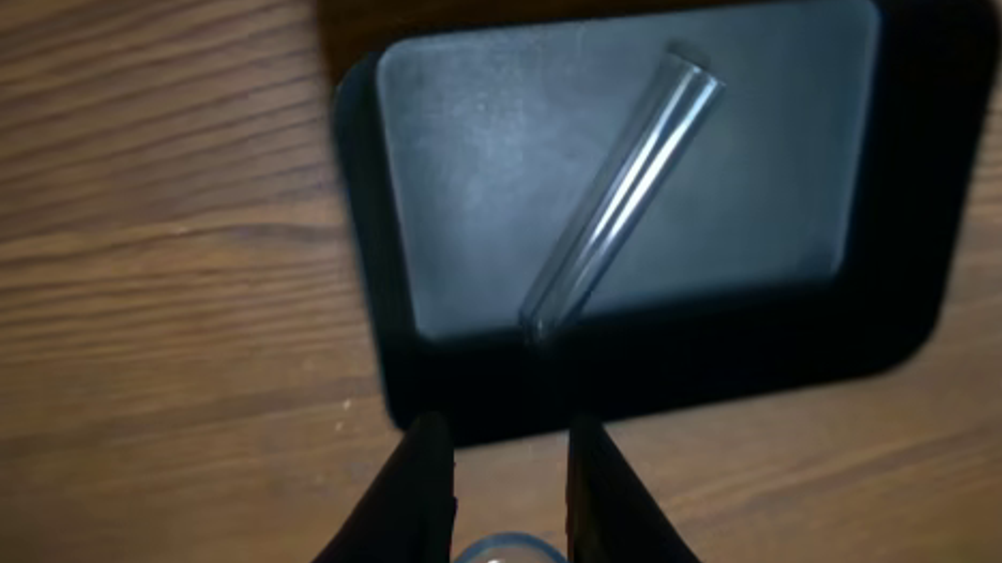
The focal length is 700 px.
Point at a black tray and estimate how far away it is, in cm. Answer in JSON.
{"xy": [771, 290], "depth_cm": 25.7}
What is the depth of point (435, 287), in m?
0.234
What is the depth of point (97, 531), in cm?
25.8
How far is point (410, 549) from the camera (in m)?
0.068
